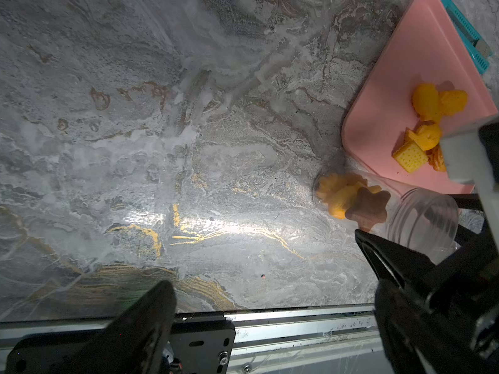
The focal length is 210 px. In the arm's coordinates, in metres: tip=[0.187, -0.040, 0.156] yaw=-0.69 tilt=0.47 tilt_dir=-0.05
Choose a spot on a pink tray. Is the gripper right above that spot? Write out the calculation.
Pink tray: pixel (425, 53)
Going straight down, the gripper lands at: (224, 200)
Offset right in the image ≈ 0.280 m
Offset up in the image ≈ 0.170 m
Image right, in the arm's axes = (cos(yaw), sin(yaw)) = (cos(-0.69), sin(-0.69)) = (0.771, -0.637)
Image up, in the arm's axes = (-sin(yaw), cos(yaw)) = (0.637, 0.771)
Move = offset right · image right + offset up · image up = 0.280 · (0.771, -0.637) + 0.170 · (0.637, 0.771) = (0.324, -0.047) m
Target = tip + move = (0.187, -0.040) + (0.324, -0.047) = (0.511, -0.087) m
Distance to move = √(0.324² + (-0.047)²) = 0.327 m
Lined up (within 0.02 m)? 0.327 ≥ 0.02, so no
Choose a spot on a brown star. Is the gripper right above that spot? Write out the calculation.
Brown star: pixel (366, 201)
Going straight down, the gripper lands at: (224, 200)
Offset right in the image ≈ 0.127 m
Offset up in the image ≈ 0.006 m
Image right, in the arm's axes = (cos(yaw), sin(yaw)) = (cos(-0.69), sin(-0.69)) = (0.771, -0.637)
Image up, in the arm's axes = (-sin(yaw), cos(yaw)) = (0.637, 0.771)
Move = offset right · image right + offset up · image up = 0.127 · (0.771, -0.637) + 0.006 · (0.637, 0.771) = (0.102, -0.076) m
Target = tip + move = (0.187, -0.040) + (0.102, -0.076) = (0.289, -0.116) m
Distance to move = √(0.102² + (-0.076)²) = 0.127 m
Lined up (within 0.02 m)? 0.127 ≥ 0.02, so no
